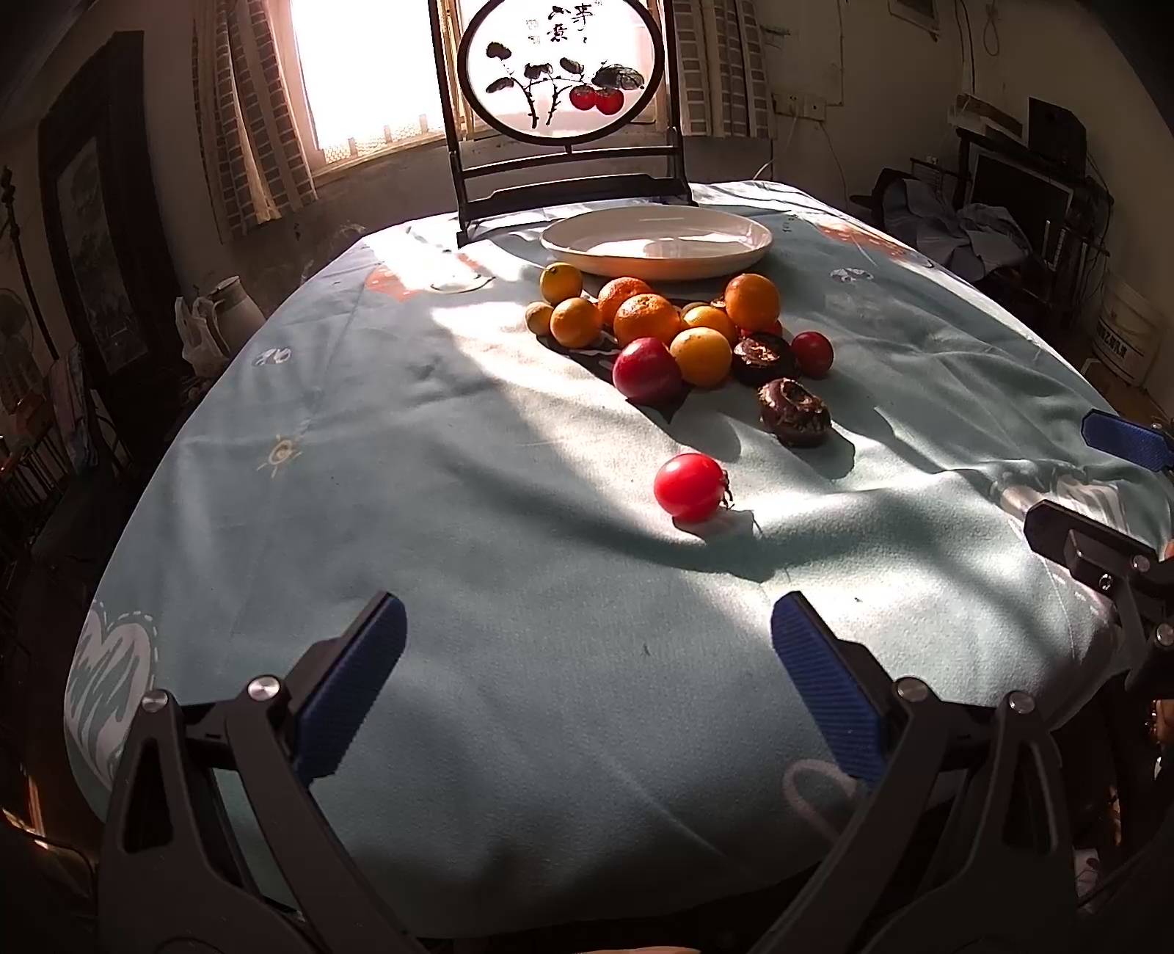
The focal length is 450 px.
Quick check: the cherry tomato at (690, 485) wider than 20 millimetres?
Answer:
Yes.
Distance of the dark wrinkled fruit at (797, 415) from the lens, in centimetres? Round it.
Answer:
22 centimetres.
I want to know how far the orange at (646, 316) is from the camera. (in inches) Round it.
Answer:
11 inches.
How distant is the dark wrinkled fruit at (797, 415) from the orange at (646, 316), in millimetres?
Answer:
121 millimetres.
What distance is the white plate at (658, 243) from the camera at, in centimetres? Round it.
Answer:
48 centimetres.
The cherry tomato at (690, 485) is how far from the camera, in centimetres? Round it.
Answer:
19 centimetres.
